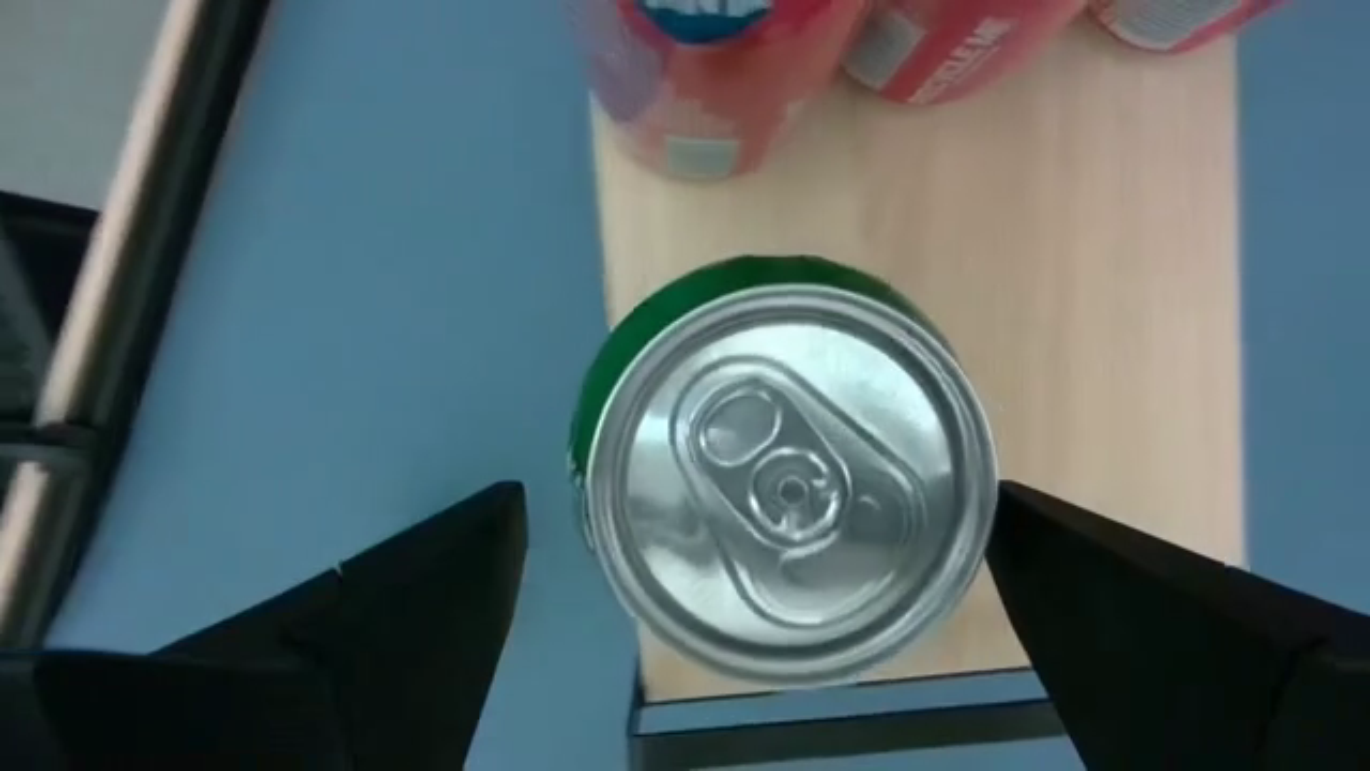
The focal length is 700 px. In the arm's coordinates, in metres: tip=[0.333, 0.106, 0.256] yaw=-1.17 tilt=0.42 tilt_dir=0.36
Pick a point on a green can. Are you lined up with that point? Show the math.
Green can: pixel (793, 504)
Where the gripper would land: (756, 514)
Gap right in the image ≈ 0.004 m
Gap up in the image ≈ 0.003 m
Image right, in the arm's axes = (cos(yaw), sin(yaw)) = (cos(-1.17), sin(-1.17)) = (0.390, -0.921)
Image up, in the arm's axes = (-sin(yaw), cos(yaw)) = (0.921, 0.390)
Move = gap right × image right + gap up × image up = 0.004 × (0.390, -0.921) + 0.003 × (0.921, 0.390) = (0.004, -0.003) m
Target = tip + move = (0.333, 0.106) + (0.004, -0.003) = (0.337, 0.103) m
Distance to move = √(0.004² + (-0.003)²) = 0.005 m
Lined up (within 0.02 m)? 0.005 < 0.02, so yes
